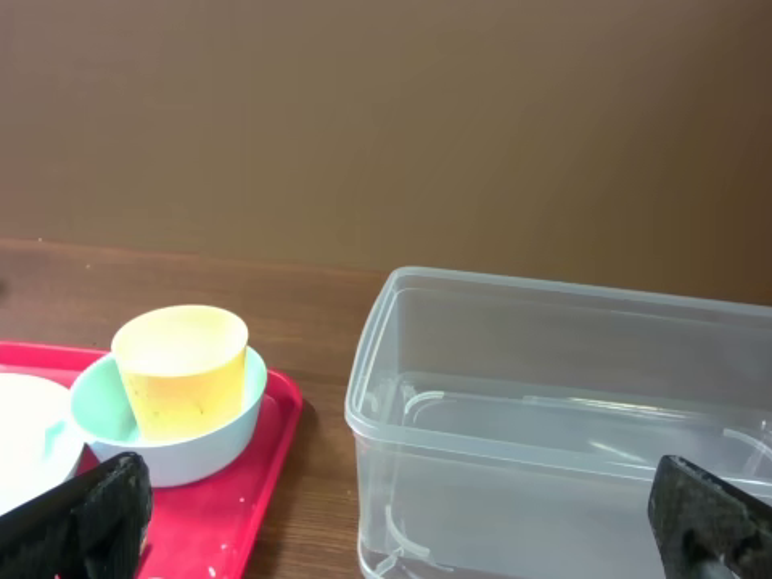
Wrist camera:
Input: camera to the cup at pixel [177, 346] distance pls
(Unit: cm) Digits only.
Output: 31.6
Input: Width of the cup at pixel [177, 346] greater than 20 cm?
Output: no
